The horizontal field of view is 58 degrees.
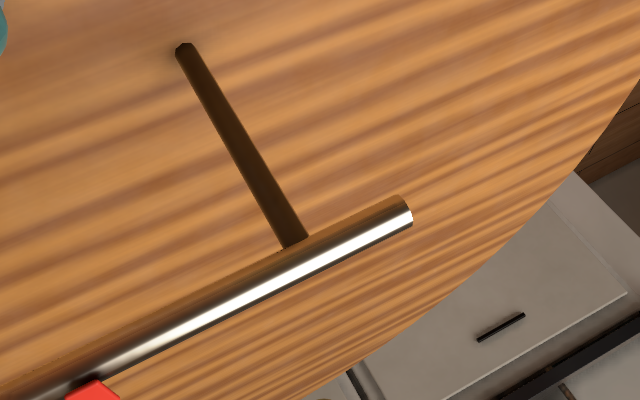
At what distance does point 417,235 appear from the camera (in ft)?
2.693

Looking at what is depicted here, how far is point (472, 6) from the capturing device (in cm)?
50.9

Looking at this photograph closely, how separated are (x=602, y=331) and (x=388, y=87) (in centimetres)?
164.3

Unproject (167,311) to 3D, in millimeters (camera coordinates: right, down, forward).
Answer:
(-74, 54, 283)

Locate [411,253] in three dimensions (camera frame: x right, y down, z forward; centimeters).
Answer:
(13.6, 7.9, 85.9)

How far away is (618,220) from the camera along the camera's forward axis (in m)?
2.133

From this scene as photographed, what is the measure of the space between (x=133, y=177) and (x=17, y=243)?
0.104 meters

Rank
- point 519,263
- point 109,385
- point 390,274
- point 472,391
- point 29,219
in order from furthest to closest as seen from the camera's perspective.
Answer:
1. point 519,263
2. point 472,391
3. point 390,274
4. point 109,385
5. point 29,219

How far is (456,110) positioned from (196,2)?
0.338 m

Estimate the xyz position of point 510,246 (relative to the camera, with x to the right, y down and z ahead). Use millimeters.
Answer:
(658, 161, 2003)

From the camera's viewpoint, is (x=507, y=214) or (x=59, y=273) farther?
(x=507, y=214)

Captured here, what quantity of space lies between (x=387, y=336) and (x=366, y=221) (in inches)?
33.37

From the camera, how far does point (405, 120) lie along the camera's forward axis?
59.1 centimetres

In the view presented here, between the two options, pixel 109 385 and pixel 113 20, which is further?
pixel 109 385

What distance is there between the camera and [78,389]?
0.258 meters

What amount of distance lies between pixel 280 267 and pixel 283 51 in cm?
21.0

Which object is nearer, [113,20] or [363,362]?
[113,20]

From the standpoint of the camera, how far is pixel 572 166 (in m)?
0.909

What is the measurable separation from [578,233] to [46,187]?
196.7cm

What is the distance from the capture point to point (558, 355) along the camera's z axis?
1.813 meters

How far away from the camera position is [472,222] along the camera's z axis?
2.898ft

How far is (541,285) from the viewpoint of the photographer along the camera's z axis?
1.916m

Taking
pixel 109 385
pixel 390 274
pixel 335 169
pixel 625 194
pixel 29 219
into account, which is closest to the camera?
pixel 29 219
